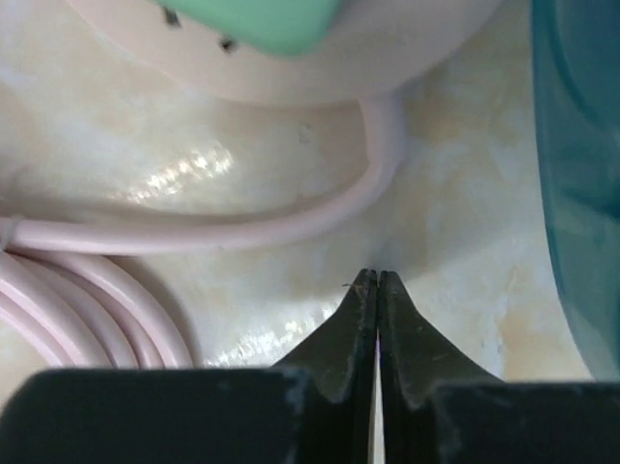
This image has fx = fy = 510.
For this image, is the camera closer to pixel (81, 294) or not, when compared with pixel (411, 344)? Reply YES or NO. NO
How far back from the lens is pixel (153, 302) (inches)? 6.1
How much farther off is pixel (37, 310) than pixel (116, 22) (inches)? 1.1
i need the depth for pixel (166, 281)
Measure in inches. 6.1
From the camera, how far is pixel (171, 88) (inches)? 5.3
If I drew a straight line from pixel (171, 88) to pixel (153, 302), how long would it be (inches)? 2.4
